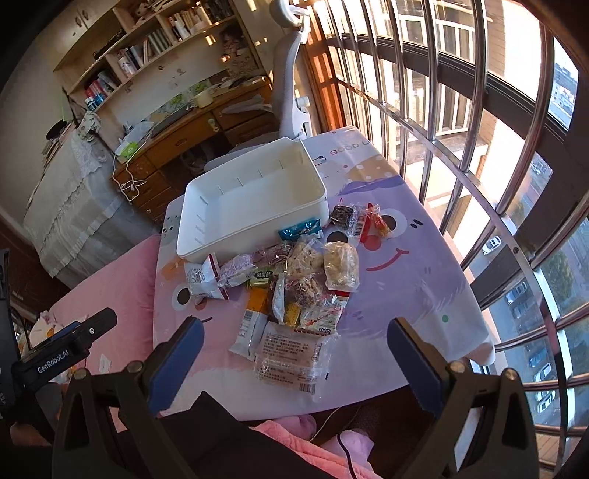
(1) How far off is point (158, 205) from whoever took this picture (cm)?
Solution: 136.6 cm
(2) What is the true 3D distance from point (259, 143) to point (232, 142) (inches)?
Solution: 9.6 in
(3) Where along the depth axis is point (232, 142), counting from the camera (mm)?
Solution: 1170 mm
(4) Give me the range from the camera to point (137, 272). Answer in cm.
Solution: 74.8 cm
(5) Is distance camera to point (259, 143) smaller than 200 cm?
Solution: yes
